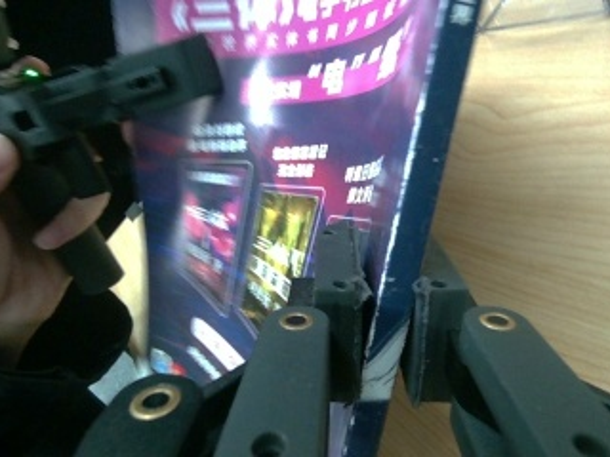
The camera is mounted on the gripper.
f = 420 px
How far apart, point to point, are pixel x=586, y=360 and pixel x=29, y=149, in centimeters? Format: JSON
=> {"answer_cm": 21.8}
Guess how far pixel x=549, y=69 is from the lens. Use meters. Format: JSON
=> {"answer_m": 0.206}
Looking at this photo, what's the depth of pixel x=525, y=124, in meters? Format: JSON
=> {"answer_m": 0.197}
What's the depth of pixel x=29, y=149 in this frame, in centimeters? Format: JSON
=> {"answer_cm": 17.1}
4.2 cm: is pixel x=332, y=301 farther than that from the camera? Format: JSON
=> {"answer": true}
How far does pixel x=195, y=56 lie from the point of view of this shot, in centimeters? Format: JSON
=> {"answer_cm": 16.5}
